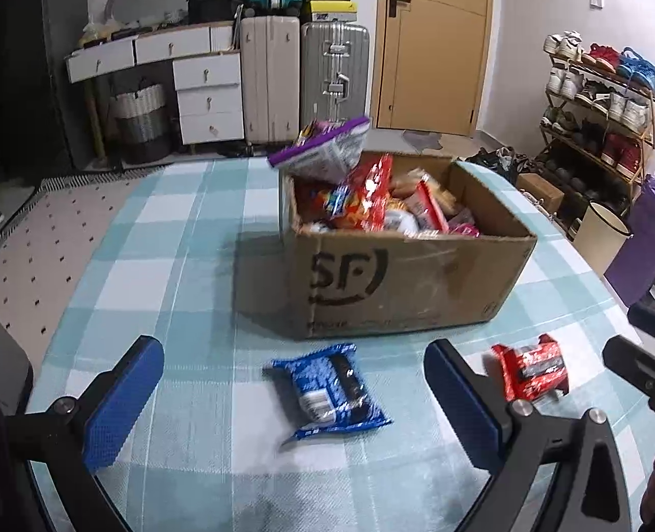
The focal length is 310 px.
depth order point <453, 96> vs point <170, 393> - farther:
point <453, 96>
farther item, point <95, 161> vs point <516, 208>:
point <95, 161>
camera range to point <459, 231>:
27.9 cm
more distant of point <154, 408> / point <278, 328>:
point <278, 328>
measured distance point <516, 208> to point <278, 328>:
44.7 cm
